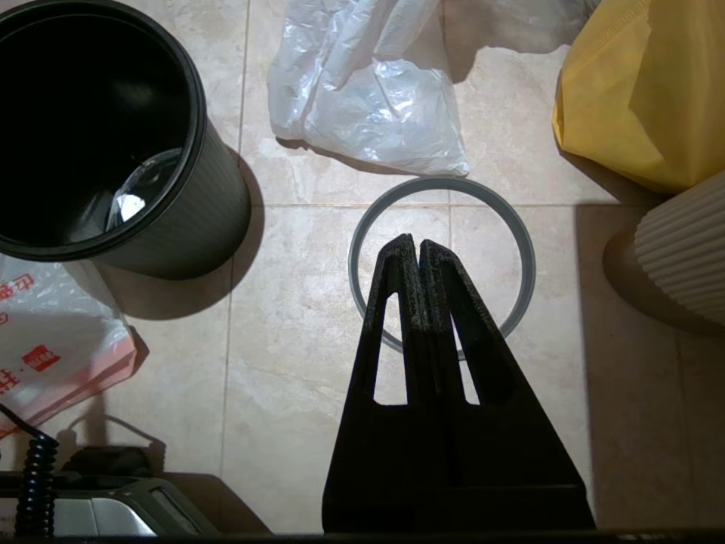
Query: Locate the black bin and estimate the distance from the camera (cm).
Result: (x=196, y=227), 52cm
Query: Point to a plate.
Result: I can't answer that: there isn't a plate in the photo.
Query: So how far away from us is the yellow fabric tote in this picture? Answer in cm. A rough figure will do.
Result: The yellow fabric tote sits about 50cm away.
